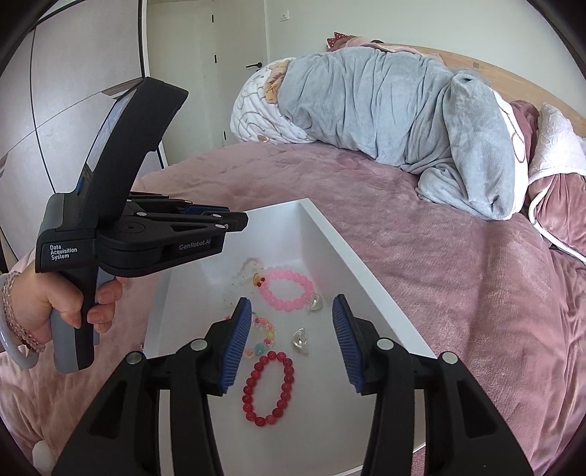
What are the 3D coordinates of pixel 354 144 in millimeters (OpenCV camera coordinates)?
(203, -326, 672)

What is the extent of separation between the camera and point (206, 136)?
224.4 cm

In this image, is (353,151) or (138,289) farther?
(353,151)

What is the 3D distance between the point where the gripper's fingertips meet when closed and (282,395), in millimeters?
119

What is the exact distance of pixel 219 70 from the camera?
5.836 ft

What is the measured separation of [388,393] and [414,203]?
1.612 ft

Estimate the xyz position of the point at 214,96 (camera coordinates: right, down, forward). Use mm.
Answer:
(-865, -1635, 1995)

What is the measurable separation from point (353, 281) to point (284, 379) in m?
0.12

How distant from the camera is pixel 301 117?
69.5 cm

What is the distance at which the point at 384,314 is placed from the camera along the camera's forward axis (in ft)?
0.44

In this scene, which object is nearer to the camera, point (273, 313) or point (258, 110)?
point (273, 313)

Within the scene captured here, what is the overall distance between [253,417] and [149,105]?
0.24 metres

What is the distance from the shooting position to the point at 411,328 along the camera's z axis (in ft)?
0.40

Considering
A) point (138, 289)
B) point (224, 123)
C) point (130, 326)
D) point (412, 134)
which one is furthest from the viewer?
point (224, 123)

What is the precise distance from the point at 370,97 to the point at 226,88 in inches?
77.94

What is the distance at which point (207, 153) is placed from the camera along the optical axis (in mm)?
703

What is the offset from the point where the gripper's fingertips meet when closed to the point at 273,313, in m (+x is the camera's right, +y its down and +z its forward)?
(-0.025, 0.050, 0.139)

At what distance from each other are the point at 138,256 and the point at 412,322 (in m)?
0.26

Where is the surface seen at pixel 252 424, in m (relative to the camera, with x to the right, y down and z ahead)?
(-0.037, 0.168, 0.158)

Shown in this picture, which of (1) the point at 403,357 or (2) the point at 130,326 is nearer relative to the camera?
(1) the point at 403,357

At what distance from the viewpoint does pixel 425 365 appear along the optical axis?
0.06 metres

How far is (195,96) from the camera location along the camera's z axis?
1873 mm

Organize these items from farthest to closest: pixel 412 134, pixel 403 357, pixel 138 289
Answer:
pixel 412 134 > pixel 138 289 > pixel 403 357

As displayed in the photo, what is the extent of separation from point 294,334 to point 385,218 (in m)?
0.28

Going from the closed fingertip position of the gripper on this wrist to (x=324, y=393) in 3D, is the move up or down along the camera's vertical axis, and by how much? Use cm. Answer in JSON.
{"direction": "down", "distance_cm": 10.6}

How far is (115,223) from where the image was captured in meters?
0.09

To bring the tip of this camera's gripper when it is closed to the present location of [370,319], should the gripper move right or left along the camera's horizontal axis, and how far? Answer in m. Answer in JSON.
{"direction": "right", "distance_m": 0.056}
